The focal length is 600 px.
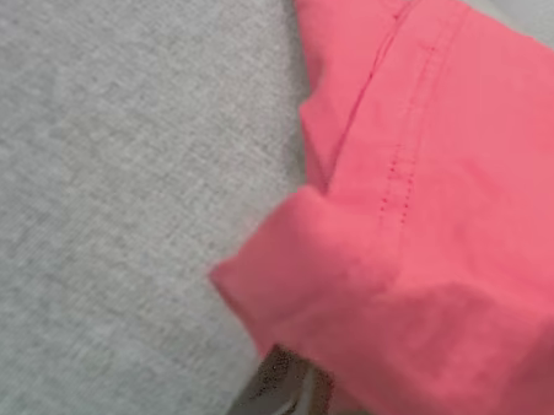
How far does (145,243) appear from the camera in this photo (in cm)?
12.5

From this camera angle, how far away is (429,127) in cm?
15.3

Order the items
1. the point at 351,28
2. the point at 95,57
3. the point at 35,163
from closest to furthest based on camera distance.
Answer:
the point at 35,163, the point at 95,57, the point at 351,28

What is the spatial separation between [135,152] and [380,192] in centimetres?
5.0

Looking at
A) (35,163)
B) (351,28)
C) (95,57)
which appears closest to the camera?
(35,163)

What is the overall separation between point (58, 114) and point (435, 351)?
0.088 m

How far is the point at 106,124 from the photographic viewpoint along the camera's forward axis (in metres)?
0.138

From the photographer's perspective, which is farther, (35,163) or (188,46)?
(188,46)

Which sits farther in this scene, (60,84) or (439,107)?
(439,107)

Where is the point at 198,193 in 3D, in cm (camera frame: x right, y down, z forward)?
(-1.5, -0.3, 13.6)

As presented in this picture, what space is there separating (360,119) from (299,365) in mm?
75

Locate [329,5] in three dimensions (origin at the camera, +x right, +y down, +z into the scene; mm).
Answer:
(16, -58, 182)

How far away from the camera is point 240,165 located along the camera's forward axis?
0.478ft

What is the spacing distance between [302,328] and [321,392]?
0.40 inches

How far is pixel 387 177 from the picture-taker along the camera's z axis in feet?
0.442

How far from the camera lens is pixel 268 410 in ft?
0.271

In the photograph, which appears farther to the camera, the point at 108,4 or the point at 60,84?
the point at 108,4

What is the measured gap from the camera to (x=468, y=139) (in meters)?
0.157

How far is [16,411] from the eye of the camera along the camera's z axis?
10.0 cm

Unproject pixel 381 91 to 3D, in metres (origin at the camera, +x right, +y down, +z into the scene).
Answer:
(0.027, -0.030, 0.159)

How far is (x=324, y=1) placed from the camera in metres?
0.184

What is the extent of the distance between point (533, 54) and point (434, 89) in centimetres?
6.2
